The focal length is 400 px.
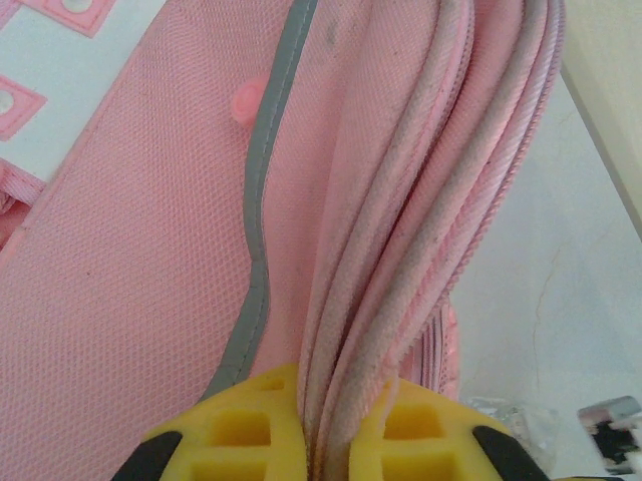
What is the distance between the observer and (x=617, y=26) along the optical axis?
0.549 m

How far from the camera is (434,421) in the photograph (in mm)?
69

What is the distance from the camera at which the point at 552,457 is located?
0.375 m

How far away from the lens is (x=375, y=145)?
0.074 meters

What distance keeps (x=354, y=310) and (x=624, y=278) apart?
0.599 m

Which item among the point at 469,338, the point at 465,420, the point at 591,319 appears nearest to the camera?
the point at 465,420

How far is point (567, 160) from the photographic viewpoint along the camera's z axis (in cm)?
52.9

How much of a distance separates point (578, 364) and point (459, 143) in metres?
0.473

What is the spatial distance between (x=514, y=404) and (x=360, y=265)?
0.389 m

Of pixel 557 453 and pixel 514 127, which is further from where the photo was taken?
pixel 557 453

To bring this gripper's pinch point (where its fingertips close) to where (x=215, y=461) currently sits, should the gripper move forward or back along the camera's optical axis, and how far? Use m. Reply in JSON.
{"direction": "back", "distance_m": 0.034}

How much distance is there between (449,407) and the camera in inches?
2.76

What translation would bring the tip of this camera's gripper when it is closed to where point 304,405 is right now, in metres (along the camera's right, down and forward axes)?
(-0.005, -0.006, -0.026)

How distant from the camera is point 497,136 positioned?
0.217 feet

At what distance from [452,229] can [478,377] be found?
0.352 metres

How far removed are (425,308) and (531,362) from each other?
407 millimetres

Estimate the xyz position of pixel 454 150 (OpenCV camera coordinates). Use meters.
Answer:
(0.023, -0.016, 0.069)

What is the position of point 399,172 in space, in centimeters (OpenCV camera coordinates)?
(1.4, -1.2, 7.0)

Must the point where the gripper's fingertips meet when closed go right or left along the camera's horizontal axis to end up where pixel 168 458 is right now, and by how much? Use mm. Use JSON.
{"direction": "left", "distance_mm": 24}

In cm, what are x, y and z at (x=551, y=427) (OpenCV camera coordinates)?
(22.8, 18.6, 38.7)

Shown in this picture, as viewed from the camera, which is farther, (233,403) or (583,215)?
(583,215)

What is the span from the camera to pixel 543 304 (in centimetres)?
43.4

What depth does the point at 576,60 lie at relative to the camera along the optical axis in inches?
23.51

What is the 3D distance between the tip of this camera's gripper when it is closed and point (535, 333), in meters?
0.399

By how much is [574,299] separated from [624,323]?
0.096m

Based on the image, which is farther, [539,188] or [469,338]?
[539,188]

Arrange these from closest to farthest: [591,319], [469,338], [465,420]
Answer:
[465,420] → [469,338] → [591,319]
